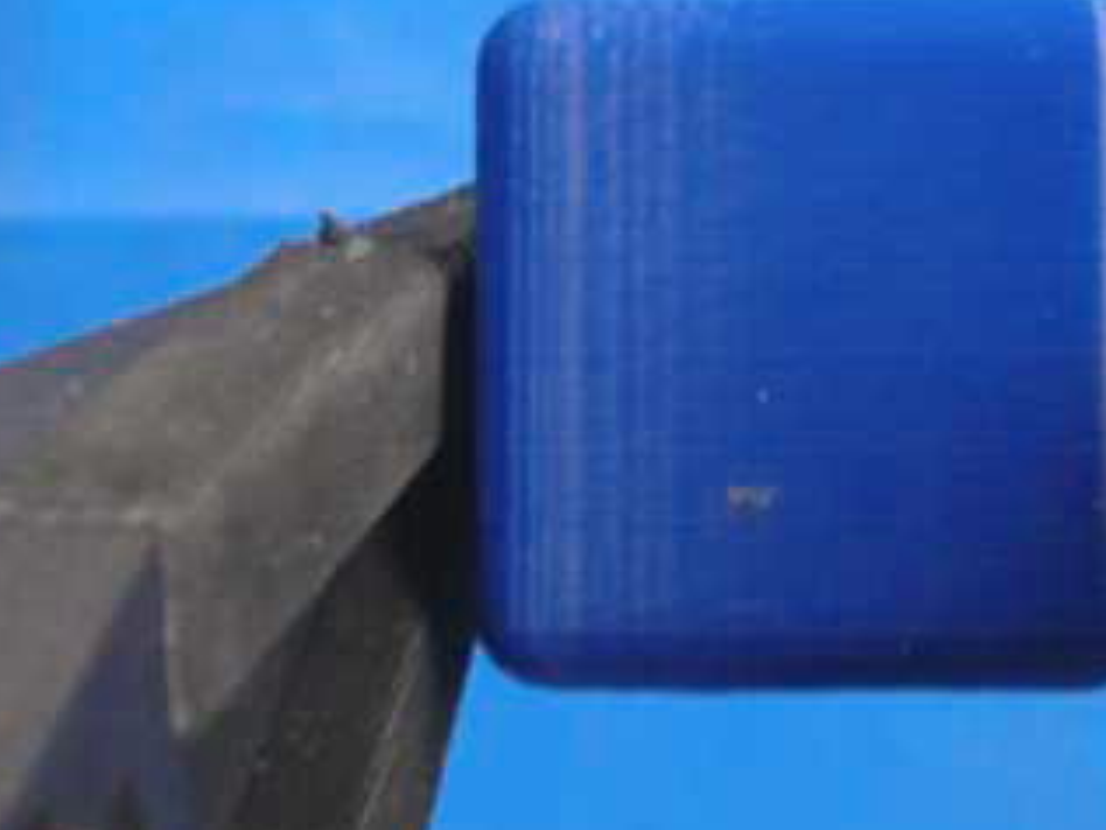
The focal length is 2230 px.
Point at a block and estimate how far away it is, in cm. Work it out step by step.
Pixel: (820, 253)
Endpoints: (814, 1), (820, 684)
Span in the image = sqrt((820 - 814)**2 + (684 - 1)**2) = 683 px
Actual span ~ 4.2 cm
Depth = focal length * actual span / span in the image = 2230 * 4.2 / 683 = 13.7 cm
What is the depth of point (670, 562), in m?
0.134
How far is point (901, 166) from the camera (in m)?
0.137
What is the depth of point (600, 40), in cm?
13.9
